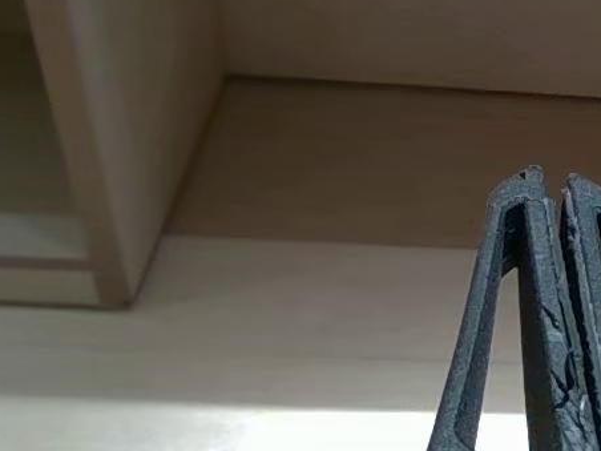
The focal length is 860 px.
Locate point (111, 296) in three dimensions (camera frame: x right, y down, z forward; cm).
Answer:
(-20.5, 8.0, 104.4)

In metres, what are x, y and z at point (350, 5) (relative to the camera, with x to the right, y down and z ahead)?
(0.081, -0.335, 1.330)

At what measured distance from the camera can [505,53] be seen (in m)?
1.33

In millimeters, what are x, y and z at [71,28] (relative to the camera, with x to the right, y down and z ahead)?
(-198, -177, 837)

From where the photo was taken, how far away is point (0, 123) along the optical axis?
48.31 inches

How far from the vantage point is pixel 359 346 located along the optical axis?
0.99 meters

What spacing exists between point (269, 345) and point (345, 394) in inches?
4.36

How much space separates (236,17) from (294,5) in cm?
9.4

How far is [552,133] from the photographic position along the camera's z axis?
4.217ft

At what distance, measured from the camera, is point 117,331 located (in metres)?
1.03

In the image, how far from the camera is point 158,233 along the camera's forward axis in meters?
1.14

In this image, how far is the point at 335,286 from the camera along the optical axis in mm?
1061

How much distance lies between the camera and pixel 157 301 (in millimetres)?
1065

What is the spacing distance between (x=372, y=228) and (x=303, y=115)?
0.28 m

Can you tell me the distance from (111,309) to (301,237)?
24.2 cm

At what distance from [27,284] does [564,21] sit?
833 millimetres

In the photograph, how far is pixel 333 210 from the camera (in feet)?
3.84
